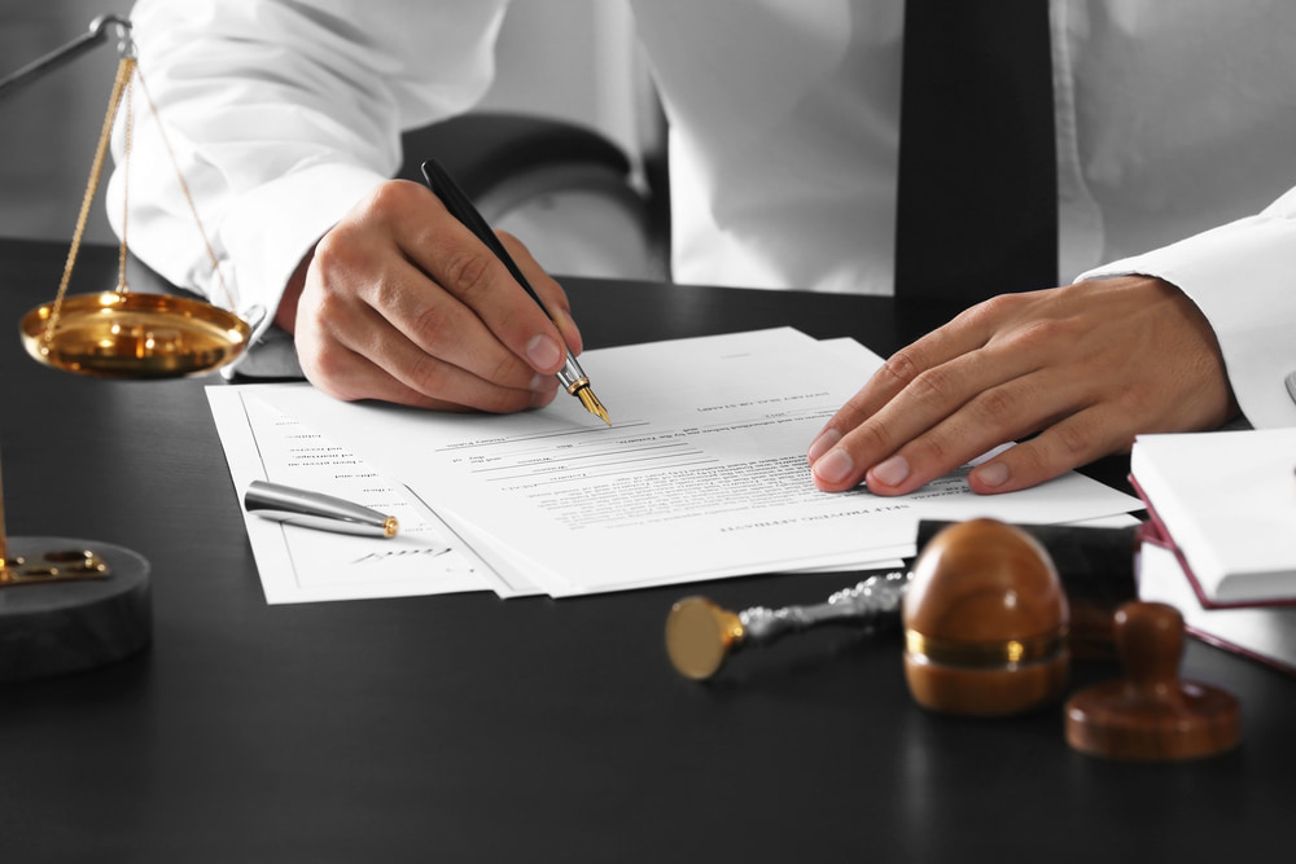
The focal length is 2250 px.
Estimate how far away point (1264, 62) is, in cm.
128.7
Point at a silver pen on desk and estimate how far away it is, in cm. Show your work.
Pixel: (316, 511)
Edges: (244, 495), (398, 529)
Size in the image = √((398 − 244)² + (529 − 495)²) = 158 px
True size ≈ 5.7 cm
Depth = focal length × true size / size in the image = 2250 × 5.7 / 158 = 81.2 cm
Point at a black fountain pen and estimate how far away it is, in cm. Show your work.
Pixel: (495, 245)
Edges: (428, 159), (609, 424)
Size in the image = √((609 − 428)² + (424 − 159)²) = 321 px
True size ≈ 14.3 cm
Depth = focal length × true size / size in the image = 2250 × 14.3 / 321 = 100.2 cm
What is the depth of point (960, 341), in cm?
93.8
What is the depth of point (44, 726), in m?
0.678
